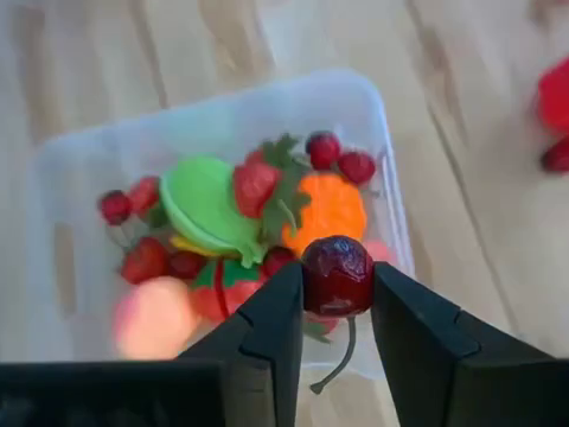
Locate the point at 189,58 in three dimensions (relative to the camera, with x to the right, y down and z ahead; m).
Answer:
(-0.072, -0.118, 0.299)

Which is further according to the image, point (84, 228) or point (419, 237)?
point (84, 228)

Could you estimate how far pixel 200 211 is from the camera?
0.227 metres

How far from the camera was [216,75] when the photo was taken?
291mm

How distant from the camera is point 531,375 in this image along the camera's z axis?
4.2 cm

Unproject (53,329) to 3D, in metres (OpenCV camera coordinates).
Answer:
(-0.172, 0.087, 0.300)

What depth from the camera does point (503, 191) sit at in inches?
8.87

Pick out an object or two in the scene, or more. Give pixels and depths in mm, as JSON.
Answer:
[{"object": "dark red berry", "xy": [337, 273], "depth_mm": 102}, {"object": "small dark berry", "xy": [566, 155], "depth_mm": 206}]

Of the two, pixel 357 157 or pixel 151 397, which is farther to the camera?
pixel 357 157

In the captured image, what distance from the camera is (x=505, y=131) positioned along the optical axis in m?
0.229

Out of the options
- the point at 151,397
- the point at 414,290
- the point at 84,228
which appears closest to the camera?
the point at 151,397

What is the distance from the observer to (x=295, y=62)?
275 mm

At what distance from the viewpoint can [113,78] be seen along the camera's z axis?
31.7 cm

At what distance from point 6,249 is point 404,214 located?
311 millimetres

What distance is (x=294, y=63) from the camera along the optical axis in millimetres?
275

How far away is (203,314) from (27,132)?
9.30 inches

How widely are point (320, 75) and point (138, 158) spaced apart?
0.491 ft

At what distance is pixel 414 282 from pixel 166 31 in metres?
0.299
